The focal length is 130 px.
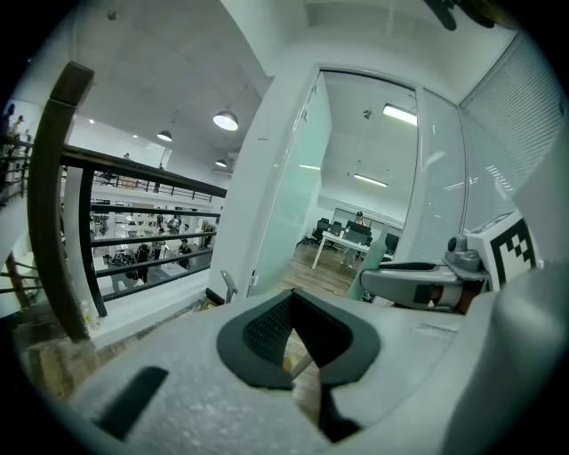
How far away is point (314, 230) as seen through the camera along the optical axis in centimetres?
539.9

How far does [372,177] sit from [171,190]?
8472 millimetres

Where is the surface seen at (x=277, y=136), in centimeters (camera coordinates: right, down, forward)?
(-8.1, -64.3, 86.6)

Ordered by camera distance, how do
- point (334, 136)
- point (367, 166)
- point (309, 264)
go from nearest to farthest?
point (309, 264) → point (334, 136) → point (367, 166)

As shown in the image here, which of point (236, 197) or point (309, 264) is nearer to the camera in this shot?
point (236, 197)

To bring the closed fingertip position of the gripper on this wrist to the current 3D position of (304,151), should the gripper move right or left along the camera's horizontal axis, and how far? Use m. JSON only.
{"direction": "right", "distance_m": 0.131}

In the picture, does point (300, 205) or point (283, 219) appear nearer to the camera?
point (283, 219)

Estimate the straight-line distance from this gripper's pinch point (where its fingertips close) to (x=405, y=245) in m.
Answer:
0.89

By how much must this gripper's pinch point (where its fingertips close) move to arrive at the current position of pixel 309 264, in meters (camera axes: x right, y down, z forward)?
(0.473, 0.854, 2.898)

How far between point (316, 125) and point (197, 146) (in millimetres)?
5277

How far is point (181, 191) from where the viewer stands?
5129mm

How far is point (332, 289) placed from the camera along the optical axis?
6.625 feet

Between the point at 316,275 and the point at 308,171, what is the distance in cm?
187.5

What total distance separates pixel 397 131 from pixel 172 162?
686.6 cm

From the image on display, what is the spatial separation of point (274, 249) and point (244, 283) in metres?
0.38

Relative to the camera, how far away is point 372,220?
4781 millimetres

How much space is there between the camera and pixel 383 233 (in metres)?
0.15

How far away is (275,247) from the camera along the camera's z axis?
1190 mm

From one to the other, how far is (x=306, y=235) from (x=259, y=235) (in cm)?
469.2

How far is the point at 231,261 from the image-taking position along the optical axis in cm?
97.4

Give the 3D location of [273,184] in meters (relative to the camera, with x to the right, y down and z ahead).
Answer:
(-0.106, -0.278, 0.888)

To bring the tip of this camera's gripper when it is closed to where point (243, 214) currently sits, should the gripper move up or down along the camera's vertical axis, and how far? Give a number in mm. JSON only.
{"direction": "up", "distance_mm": 130}

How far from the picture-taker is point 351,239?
2970mm

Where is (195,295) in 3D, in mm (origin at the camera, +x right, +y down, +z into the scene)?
(-792, 595, 923)

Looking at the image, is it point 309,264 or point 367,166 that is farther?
point 367,166

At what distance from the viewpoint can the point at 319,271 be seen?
2.71m

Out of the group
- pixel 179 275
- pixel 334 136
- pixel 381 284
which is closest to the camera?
pixel 381 284
